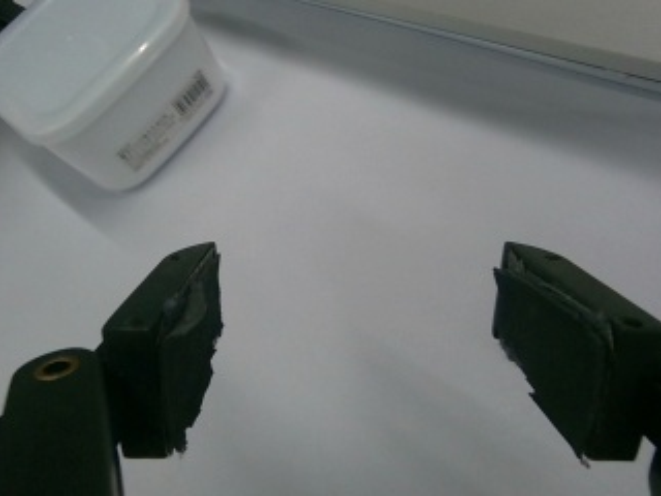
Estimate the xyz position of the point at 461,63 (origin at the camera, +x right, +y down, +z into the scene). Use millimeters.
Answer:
(70, -99, 241)

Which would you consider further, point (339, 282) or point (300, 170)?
point (300, 170)

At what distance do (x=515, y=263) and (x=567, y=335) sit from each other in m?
0.022

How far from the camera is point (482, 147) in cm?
21.4

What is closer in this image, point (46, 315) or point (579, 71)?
point (579, 71)

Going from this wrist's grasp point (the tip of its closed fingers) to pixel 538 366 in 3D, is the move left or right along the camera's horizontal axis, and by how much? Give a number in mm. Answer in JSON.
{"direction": "right", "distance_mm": 34}

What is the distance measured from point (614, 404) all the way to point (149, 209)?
0.246 metres

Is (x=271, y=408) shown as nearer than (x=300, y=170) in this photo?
Yes

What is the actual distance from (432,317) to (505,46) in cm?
14.7

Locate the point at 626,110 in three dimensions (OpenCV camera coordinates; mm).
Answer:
(132, -61, 201)

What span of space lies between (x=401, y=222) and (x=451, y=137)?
52mm

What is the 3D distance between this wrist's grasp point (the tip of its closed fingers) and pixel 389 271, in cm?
9.0

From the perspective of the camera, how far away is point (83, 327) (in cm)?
23.4

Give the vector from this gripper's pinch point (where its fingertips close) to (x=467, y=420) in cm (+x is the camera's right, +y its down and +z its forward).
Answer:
(4.4, 5.7, 5.3)

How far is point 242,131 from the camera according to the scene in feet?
0.871

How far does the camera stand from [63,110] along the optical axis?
216 mm

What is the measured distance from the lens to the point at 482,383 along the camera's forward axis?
17.0cm

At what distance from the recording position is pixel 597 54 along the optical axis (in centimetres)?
20.5

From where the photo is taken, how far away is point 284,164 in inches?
9.65

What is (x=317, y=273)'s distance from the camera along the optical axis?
0.688 feet

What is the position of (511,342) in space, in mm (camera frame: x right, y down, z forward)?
(38, 20, 96)

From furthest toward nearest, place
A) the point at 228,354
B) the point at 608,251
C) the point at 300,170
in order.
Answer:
1. the point at 300,170
2. the point at 228,354
3. the point at 608,251

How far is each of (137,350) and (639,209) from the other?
7.60 inches

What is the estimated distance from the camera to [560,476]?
15.0 cm

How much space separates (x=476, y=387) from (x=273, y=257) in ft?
0.354

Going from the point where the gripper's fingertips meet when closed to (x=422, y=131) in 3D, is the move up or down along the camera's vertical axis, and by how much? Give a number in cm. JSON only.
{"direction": "up", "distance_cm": 6.6}

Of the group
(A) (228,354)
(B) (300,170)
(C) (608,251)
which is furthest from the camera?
(B) (300,170)
